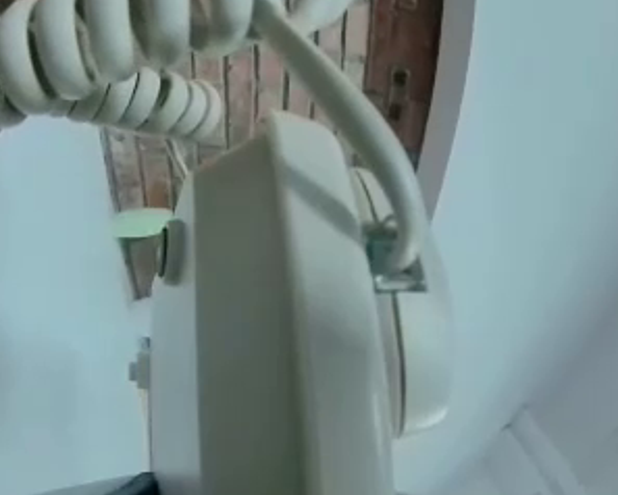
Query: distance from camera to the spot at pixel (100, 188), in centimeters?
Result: 52.1 cm
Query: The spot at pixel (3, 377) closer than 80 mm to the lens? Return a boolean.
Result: false
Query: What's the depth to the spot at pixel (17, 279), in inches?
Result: 8.2 in
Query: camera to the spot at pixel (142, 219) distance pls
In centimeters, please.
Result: 55.5 cm
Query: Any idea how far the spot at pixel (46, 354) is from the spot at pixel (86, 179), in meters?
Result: 0.321 m
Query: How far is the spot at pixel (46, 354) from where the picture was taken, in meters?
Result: 0.239 m
